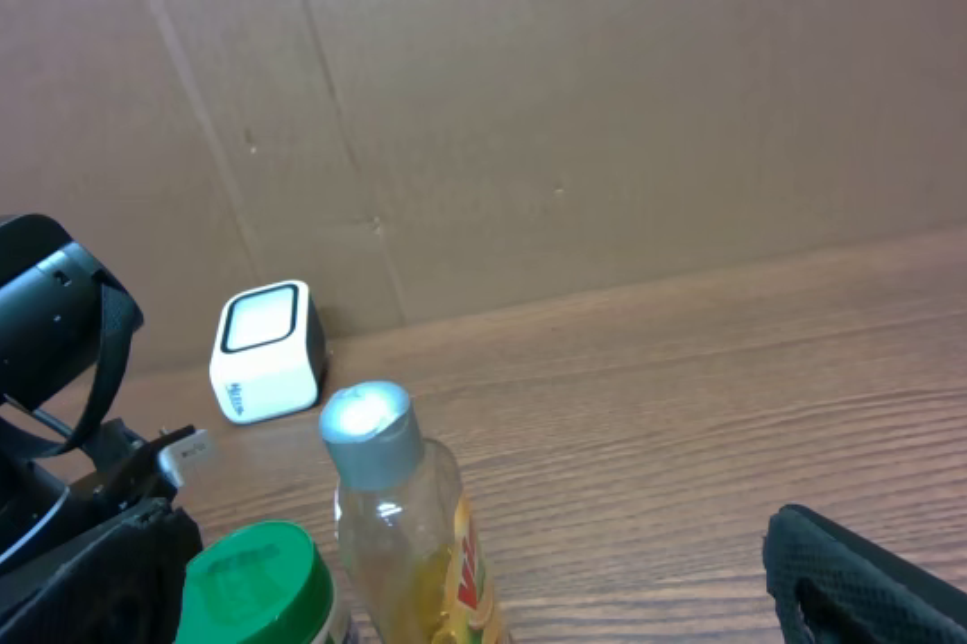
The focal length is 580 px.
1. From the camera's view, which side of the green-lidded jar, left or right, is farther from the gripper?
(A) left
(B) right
A
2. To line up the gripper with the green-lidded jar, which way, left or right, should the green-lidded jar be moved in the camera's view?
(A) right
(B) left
A
